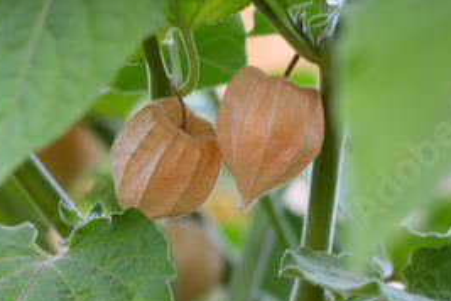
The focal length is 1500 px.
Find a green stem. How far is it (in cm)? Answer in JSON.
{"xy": [190, 51], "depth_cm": 45.5}
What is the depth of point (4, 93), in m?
0.373
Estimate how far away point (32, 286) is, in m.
0.450
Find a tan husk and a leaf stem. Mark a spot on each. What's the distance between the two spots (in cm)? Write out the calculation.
Tan husk: pixel (267, 131), depth ≈ 42.9 cm
Leaf stem: pixel (279, 22), depth ≈ 43.5 cm
Gap in the image plane ≈ 3.2 cm
Depth gap = 43.5 - 42.9 = 0.6 cm
Total distance = √(gap in the image plane² + depth gap²) = √(3.2² + 0.6²) = 3.3 cm
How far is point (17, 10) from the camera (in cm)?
39.1
